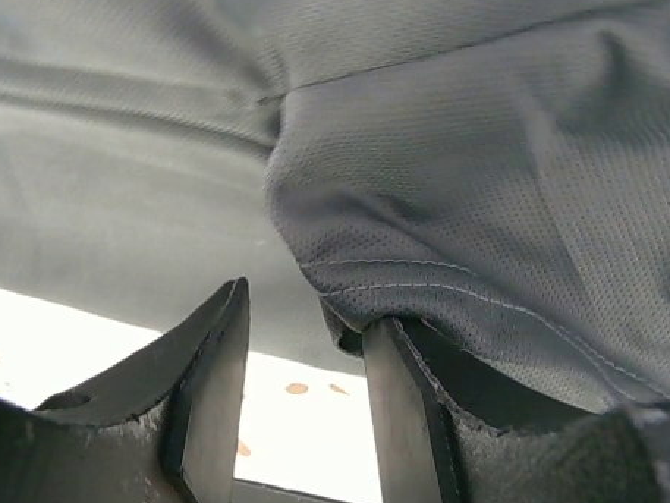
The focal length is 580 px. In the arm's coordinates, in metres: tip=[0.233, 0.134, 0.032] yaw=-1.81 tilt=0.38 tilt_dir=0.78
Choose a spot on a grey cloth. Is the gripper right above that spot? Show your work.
Grey cloth: pixel (510, 53)
Where the gripper would land: (303, 292)
Error right in the picture: about 0.037 m
Error up in the picture: about 0.062 m
Picture right, in the arm's axes = (cos(yaw), sin(yaw)) = (cos(-1.81), sin(-1.81)) = (-0.237, -0.972)
Picture up, in the arm's axes = (-sin(yaw), cos(yaw)) = (0.972, -0.237)
Move = error right * picture right + error up * picture up = 0.037 * (-0.237, -0.972) + 0.062 * (0.972, -0.237) = (0.051, -0.051) m
New position = tip + move = (0.233, 0.134) + (0.051, -0.051) = (0.284, 0.083) m
Distance to move = sqrt(0.051^2 + (-0.051)^2) = 0.072 m
Lined up (within 0.02 m)? 0.072 >= 0.02, so no
